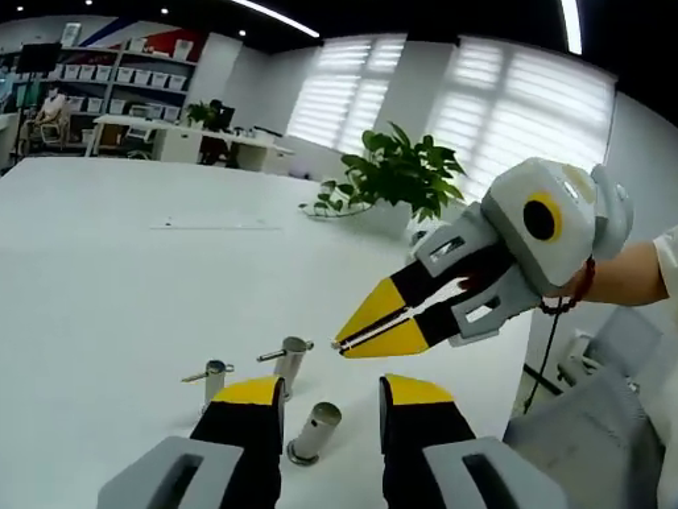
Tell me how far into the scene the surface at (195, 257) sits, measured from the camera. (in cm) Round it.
Maybe 38 centimetres.
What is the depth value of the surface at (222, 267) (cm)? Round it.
Depth: 39 centimetres.
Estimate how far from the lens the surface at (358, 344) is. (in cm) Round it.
Somewhere near 15 centimetres.
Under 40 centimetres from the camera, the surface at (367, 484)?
yes
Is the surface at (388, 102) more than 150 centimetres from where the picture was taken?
yes
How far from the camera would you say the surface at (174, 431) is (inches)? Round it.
That's 6 inches.
